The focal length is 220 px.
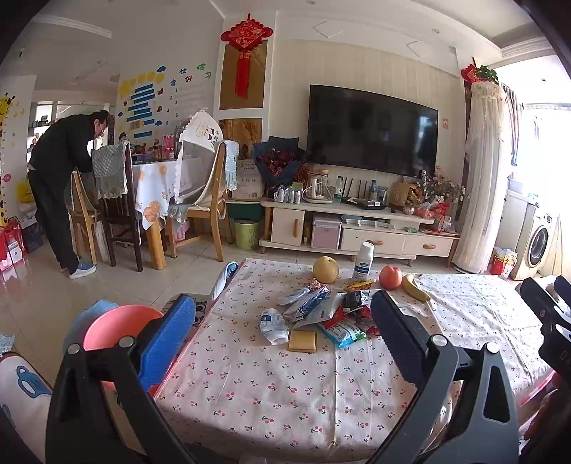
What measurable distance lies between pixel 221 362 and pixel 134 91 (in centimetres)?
289.0

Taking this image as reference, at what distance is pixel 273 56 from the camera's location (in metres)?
1.503

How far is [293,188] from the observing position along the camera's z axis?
166.3 cm

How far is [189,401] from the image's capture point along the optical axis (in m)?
0.262

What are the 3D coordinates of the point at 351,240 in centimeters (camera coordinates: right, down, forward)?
(54.1, 5.5, 164.8)

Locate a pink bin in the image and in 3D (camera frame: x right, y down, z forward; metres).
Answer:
[114,326], at (-0.391, 0.218, 0.365)

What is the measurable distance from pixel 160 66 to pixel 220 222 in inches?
76.88

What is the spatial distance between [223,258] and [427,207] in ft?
5.717

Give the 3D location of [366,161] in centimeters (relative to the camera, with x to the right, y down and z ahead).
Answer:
(71.5, -60.8, 169.8)

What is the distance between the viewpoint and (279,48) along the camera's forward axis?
1463 millimetres

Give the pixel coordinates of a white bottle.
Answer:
(363, 261)

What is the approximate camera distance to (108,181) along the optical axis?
107.4 cm

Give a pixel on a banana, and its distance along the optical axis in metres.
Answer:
(414, 287), 0.574 metres

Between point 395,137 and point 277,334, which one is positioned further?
point 395,137

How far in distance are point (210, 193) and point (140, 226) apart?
0.575 m

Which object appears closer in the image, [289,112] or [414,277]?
[414,277]

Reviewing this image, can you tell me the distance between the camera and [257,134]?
5.804 ft

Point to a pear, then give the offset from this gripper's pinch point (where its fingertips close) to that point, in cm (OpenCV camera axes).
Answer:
[326,269], offset (13.0, 7.1, 50.0)

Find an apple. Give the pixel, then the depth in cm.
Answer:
(390, 277), 60.5 cm

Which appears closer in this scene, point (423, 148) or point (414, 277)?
point (414, 277)

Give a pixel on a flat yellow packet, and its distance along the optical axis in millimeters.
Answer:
(302,341), 419 millimeters

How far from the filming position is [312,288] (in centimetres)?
58.7

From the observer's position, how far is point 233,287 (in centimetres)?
60.4
